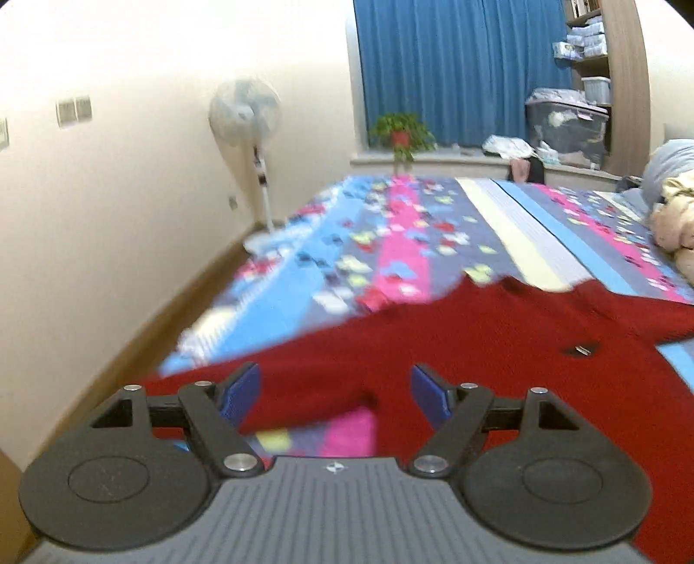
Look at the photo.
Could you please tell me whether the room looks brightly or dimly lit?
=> Brightly lit.
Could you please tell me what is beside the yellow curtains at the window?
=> The curtains are blue, not yellow; a potted plant is by them.
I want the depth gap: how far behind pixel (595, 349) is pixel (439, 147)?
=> That's about 188.7cm.
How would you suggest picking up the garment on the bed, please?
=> Pinch a fold of fabric and lift gently.
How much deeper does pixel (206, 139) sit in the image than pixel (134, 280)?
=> Pixel (206, 139) is farther by 39.7cm.
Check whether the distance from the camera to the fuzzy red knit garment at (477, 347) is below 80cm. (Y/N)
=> Y
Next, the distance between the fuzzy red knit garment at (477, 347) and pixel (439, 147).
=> Looks like 225.7cm.
